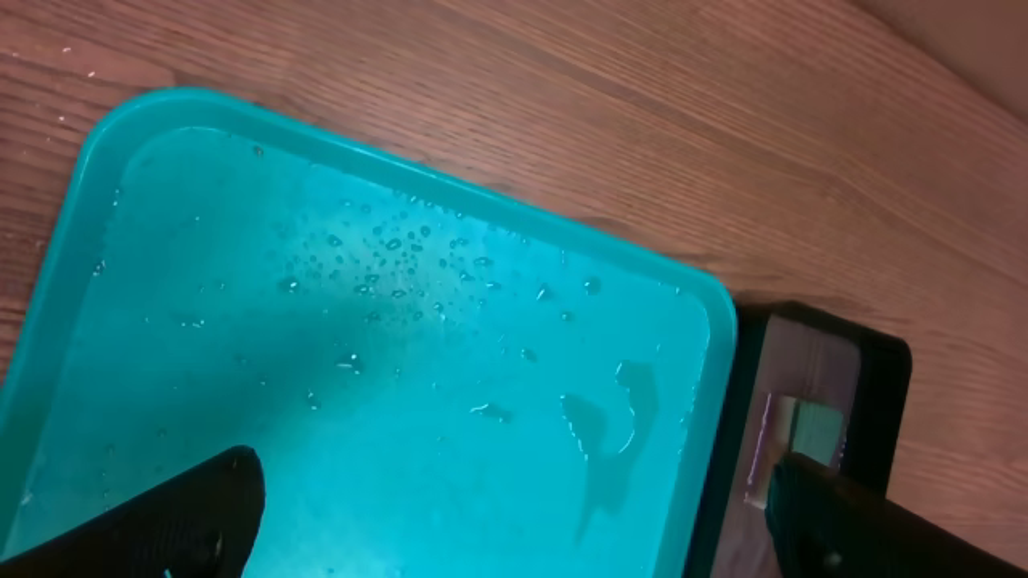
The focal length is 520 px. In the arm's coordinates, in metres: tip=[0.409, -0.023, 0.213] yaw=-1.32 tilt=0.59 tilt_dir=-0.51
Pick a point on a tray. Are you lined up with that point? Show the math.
Tray: pixel (309, 304)
Going straight down, the gripper lands at: (351, 336)
Gap right in the picture ≈ -0.021 m
Gap up in the picture ≈ 0.018 m
Picture right, in the arm's axes = (cos(yaw), sin(yaw)) = (cos(-1.32), sin(-1.32)) = (0.248, -0.969)
Picture up, in the arm's axes = (-sin(yaw), cos(yaw)) = (0.969, 0.248)
Move = gap right * picture right + gap up * picture up = -0.021 * (0.248, -0.969) + 0.018 * (0.969, 0.248) = (0.012, 0.025) m
Target = tip + move = (0.409, -0.023) + (0.012, 0.025) = (0.421, 0.002) m
Length of the move = sqrt(0.012^2 + 0.025^2) = 0.028 m
Lined up (within 0.02 m)? 0.028 >= 0.02, so no
